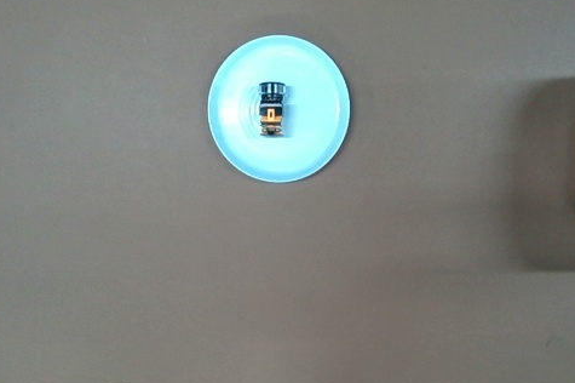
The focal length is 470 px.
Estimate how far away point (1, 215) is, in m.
0.67
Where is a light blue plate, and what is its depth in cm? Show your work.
Position in the image: (315, 124)
Opposite edges: (279, 35), (279, 182)
Size in pixels = 182 - 35 = 147 px
True size: about 18.5 cm
Depth = focal length * true size / size in pixels = 470 * 18.5 / 147 = 59.1 cm
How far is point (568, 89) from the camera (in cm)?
60.4
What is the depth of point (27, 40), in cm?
62.4
